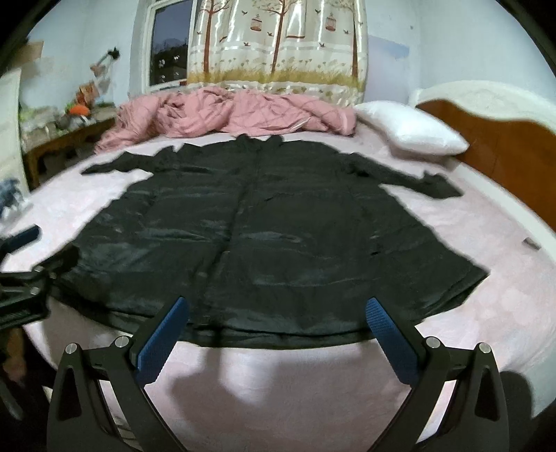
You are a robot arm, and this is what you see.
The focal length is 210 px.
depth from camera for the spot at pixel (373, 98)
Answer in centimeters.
112 centimeters
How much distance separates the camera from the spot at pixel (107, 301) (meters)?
0.14 meters
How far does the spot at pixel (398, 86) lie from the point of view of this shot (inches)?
41 inches
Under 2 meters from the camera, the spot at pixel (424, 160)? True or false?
true
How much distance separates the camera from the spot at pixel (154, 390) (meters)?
0.10 meters
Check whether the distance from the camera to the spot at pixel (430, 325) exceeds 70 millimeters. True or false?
true
